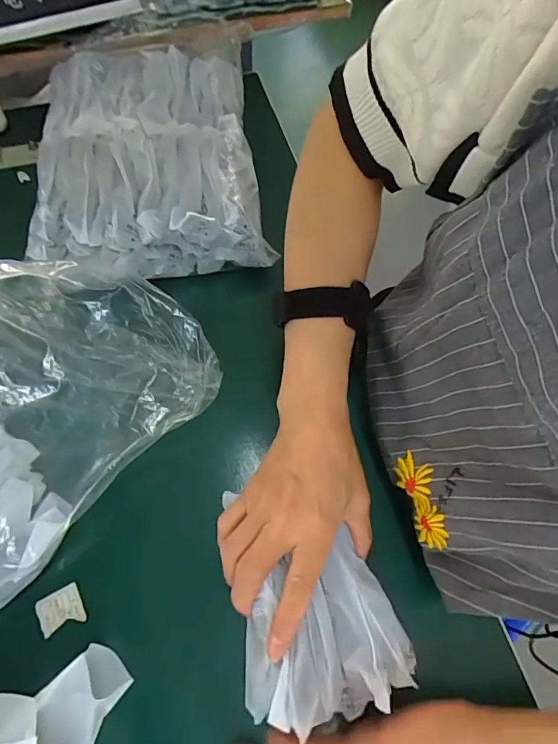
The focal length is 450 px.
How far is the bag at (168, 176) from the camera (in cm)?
45.7
